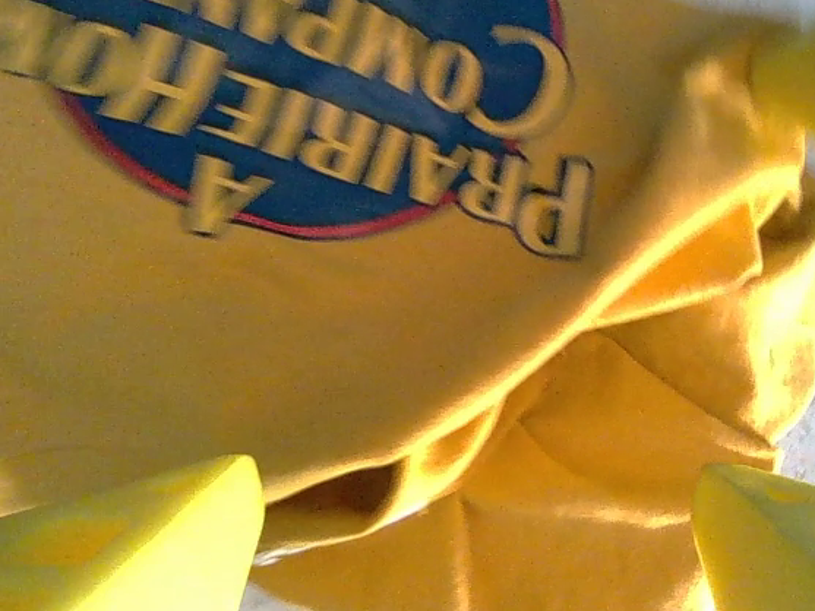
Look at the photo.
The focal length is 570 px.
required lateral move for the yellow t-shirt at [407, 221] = left
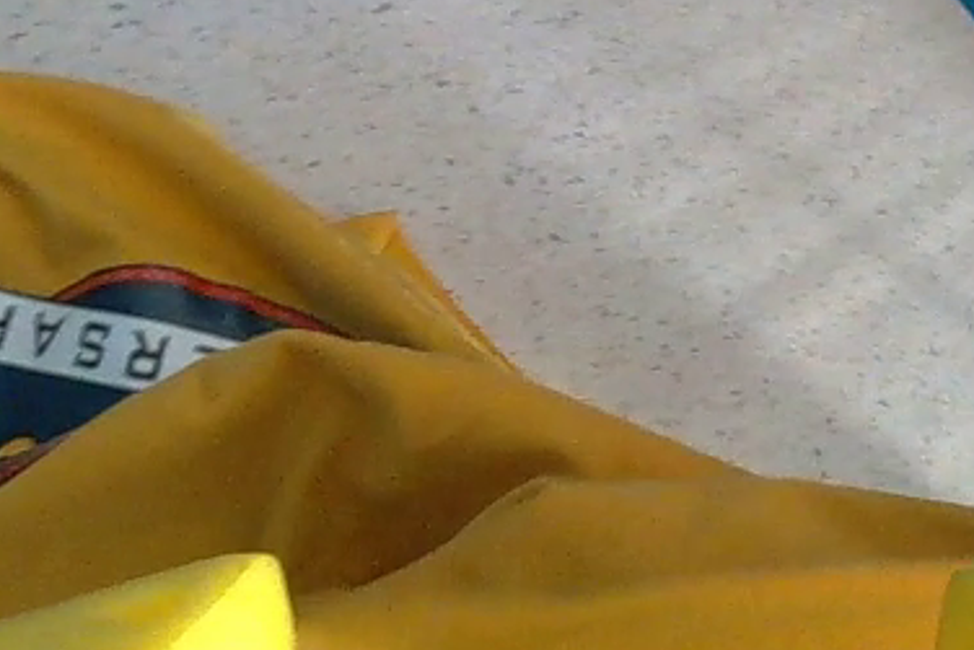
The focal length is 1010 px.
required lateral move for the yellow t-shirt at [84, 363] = left
